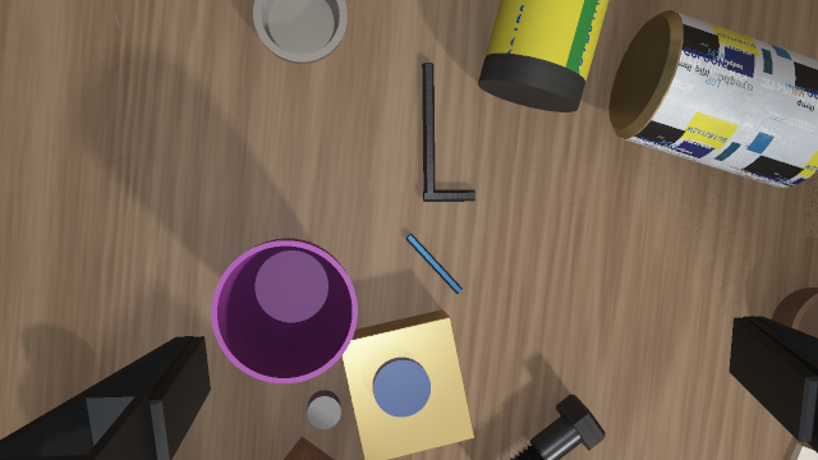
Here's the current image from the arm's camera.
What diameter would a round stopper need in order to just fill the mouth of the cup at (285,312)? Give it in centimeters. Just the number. 6.2
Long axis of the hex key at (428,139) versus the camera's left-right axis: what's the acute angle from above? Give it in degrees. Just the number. 89
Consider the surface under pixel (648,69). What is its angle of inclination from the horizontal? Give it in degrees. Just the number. 90
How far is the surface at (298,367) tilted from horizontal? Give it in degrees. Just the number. 88
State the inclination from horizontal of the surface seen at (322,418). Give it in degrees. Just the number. 0
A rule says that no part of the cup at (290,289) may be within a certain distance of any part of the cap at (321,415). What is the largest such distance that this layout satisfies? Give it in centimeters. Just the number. 3.9
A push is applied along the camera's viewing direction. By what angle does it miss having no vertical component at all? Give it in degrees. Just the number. 82
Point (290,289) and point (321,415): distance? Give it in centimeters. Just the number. 7.6
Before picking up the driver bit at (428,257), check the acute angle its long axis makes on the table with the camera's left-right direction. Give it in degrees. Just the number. 47
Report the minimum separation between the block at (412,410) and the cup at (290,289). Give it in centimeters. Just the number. 1.1
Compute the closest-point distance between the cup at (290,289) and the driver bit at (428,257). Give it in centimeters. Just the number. 4.8
